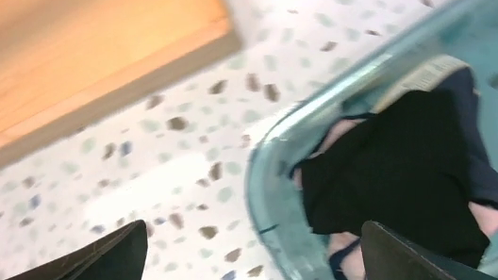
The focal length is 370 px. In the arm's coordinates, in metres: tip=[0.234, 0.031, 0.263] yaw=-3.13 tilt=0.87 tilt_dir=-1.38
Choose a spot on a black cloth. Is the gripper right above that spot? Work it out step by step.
Black cloth: pixel (396, 171)
Where the gripper would land: (300, 201)
Offset right in the image ≈ 0.079 m
Offset up in the image ≈ 0.027 m
Image right, in the arm's axes = (cos(yaw), sin(yaw)) = (cos(-3.13), sin(-3.13)) = (-1.000, -0.012)
Image up, in the arm's axes = (-sin(yaw), cos(yaw)) = (0.012, -1.000)
Move = offset right × image right + offset up × image up = 0.079 × (-1.000, -0.012) + 0.027 × (0.012, -1.000) = (-0.079, -0.028) m
Goal = tip + move = (0.234, 0.031) + (-0.079, -0.028) = (0.155, 0.003) m
Distance to move = √((-0.079)² + (-0.028)²) = 0.084 m
Lined up (within 0.02 m)? 0.084 ≥ 0.02, so no
